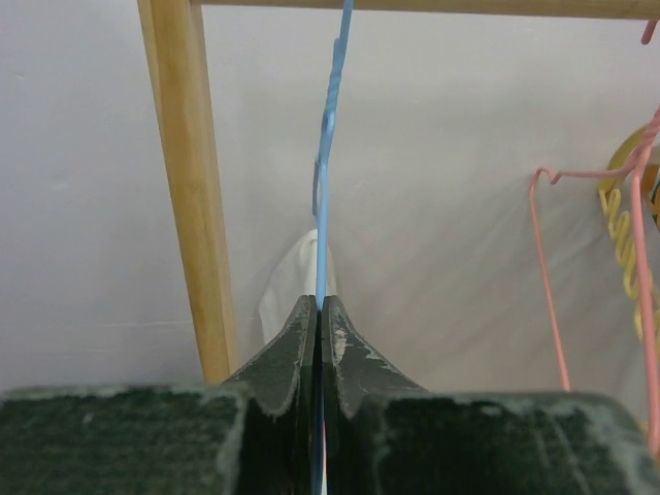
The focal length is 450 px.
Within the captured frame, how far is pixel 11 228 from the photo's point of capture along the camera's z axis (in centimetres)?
40.7

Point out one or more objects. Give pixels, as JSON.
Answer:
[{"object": "pink wire hanger", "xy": [543, 268]}, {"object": "thin blue hanger", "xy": [326, 155]}]

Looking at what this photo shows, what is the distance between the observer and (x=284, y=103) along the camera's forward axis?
385 mm

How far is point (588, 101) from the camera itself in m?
0.416

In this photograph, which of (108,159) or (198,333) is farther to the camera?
(108,159)

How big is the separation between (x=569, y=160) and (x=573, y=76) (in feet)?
0.265

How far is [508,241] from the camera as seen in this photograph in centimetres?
48.1

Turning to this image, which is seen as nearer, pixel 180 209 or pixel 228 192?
pixel 180 209

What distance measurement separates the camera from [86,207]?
406 mm

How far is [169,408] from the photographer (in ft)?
0.106

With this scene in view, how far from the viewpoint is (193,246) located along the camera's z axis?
0.229 metres

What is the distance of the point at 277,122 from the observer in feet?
1.284

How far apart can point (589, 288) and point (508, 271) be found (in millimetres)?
109

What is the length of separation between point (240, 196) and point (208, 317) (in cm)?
18.5

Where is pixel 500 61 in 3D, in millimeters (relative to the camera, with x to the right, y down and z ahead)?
(150, -163, 390)

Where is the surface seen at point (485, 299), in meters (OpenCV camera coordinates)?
(0.179, 0.060, 0.515)

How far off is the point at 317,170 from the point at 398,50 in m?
0.124

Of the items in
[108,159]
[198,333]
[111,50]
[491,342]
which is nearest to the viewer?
[198,333]
